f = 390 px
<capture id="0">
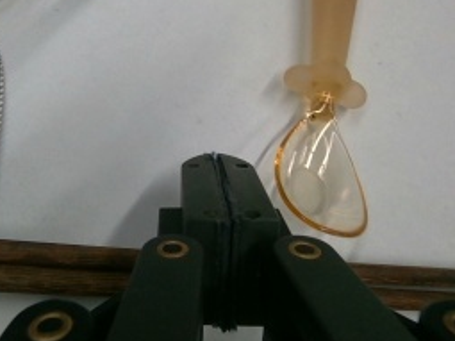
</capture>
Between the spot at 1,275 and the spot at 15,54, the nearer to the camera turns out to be the spot at 1,275.
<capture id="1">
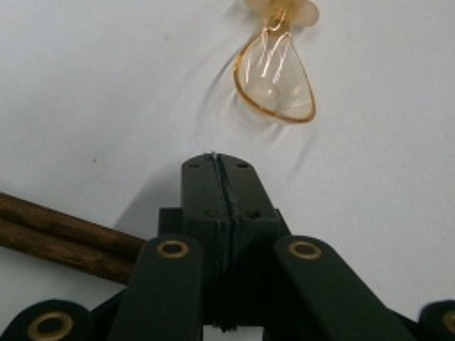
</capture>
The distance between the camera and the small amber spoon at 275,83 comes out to 13.5 centimeters.
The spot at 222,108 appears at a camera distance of 12.8 centimeters.
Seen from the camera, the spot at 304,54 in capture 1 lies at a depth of 14.4 centimeters.
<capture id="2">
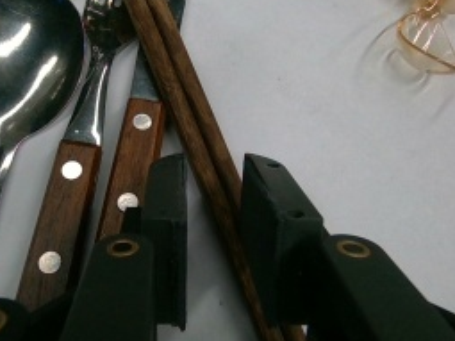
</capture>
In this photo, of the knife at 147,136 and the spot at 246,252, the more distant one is the knife at 147,136.
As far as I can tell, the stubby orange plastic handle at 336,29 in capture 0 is 13.7 centimeters from the camera.
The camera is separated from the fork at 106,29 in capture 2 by 13.9 centimeters.
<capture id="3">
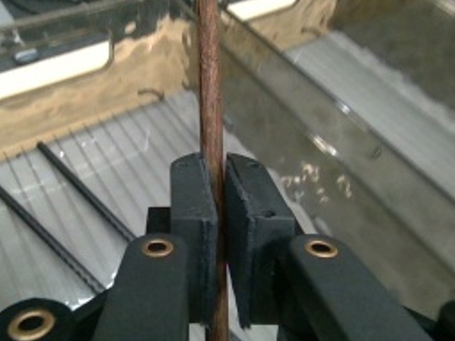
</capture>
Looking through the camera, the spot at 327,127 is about 19.8 centimeters away.
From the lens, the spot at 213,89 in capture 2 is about 14.1 centimeters away.
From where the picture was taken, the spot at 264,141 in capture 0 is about 12.8 centimeters away.
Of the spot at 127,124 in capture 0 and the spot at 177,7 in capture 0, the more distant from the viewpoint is the spot at 177,7 in capture 0.
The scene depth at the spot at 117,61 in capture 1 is 12.5 centimeters.
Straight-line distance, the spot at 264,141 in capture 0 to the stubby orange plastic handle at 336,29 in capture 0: 4.8 centimeters.
